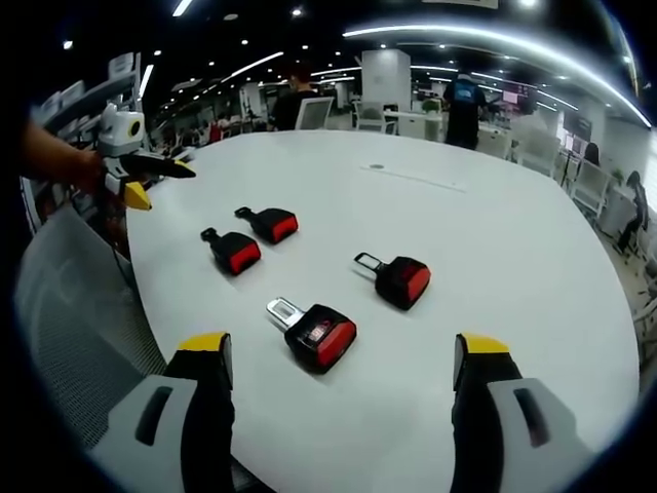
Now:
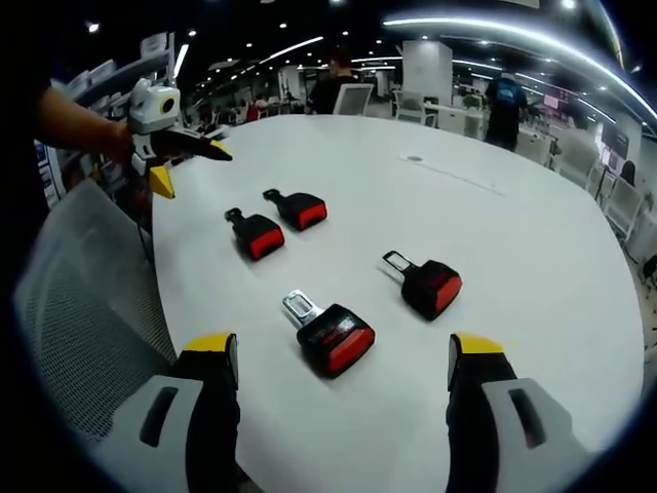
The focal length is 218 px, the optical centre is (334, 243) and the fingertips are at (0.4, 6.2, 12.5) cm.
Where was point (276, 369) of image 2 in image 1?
[268, 371]
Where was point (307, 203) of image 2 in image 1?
[278, 217]
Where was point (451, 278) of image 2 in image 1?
[419, 271]
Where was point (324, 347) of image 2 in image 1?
[311, 343]
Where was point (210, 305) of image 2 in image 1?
[197, 320]
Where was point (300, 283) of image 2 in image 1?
[281, 291]
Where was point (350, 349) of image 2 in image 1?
[336, 343]
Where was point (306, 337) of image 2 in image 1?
[293, 337]
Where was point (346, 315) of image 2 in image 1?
[328, 313]
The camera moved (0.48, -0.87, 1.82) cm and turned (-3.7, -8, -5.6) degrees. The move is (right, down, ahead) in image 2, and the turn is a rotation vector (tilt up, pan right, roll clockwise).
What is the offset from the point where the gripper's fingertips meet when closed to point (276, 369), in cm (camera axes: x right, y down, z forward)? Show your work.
In image 1: (268, 371)
Lens distortion: noticeable, but triangulation still works here
Corrected for the turn = (268, 371) rotated by (3.7, 8, 5.6) degrees = (291, 344)
Shift in y = 344 − 369 = -25 px
Pixels from centre = 344 − 243 = 101 px
Depth = (focal length × move down − pixels from centre × move ahead) ÷ shift = (218 × (-0.87) − 101 × 1.82) ÷ (-25) = (-189.66 − 183.82) ÷ (-25) = -373.48 ÷ (-25) = 14.9 cm
Right of the camera ≈ -4.7 cm
Down from the camera ≈ 10.1 cm
Offset = (right, down, depth) − fingertips = (-4.7, 10.1, 14.9) − (0.4, 6.2, 12.5) = (-5.1, 3.9, 2.4) cm
Between the fingers? no
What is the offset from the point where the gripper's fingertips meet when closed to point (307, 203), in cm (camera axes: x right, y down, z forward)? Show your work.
In image 1: (278, 217)
Lens distortion: small
Corrected for the turn = (278, 217) rotated by (3.7, 8, 5.6) degrees = (312, 200)
Shift in x = 312 − 307 = 5 px, too small to triangulate
Estimated depth ≈ 30.4 cm
Right of the camera = (x − centre x) × depth ÷ focal length = (307 − 334) × 30.4 ÷ 218 = -3.8 cm
Down from the camera = (y − centre y) × depth ÷ focal length = (203 − 243) × 30.4 ÷ 218 = -5.6 cm
Offset = (right, down, depth) − fingertips = (-3.8, -5.6, 30.4) − (0.4, 6.2, 12.5) = (-4.2, -11.8, 17.9) cm
Between the fingers? no
